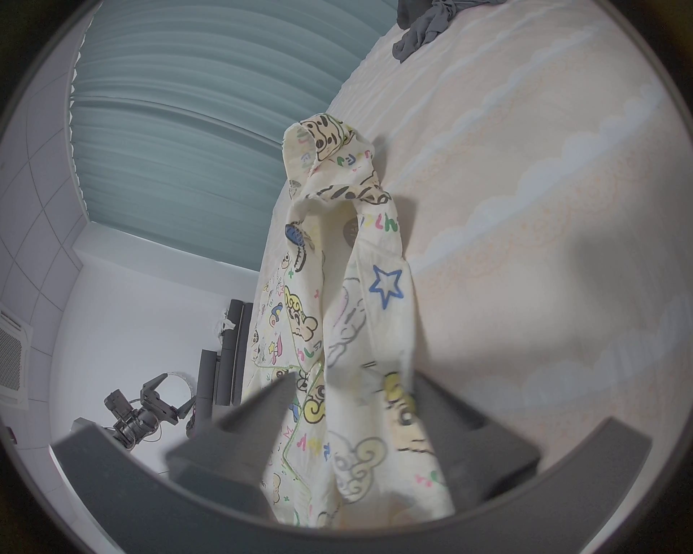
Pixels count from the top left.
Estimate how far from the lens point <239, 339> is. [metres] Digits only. 1.88
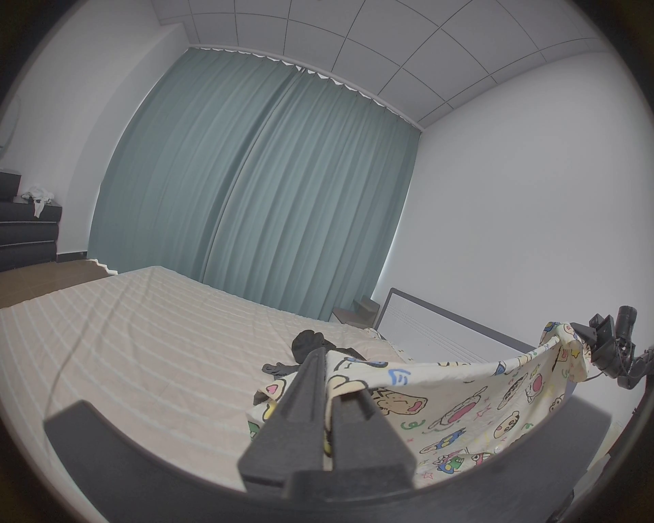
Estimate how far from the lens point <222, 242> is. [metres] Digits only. 1.44
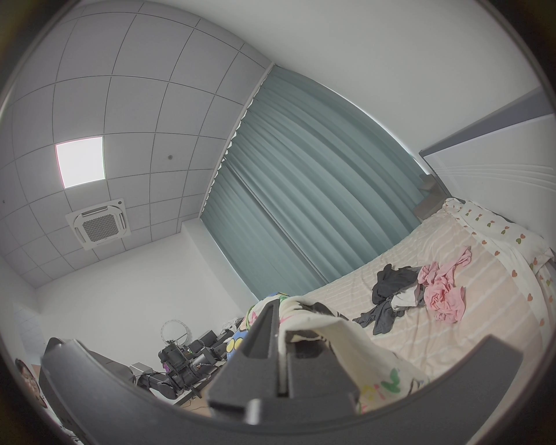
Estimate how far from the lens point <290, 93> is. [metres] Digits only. 1.51
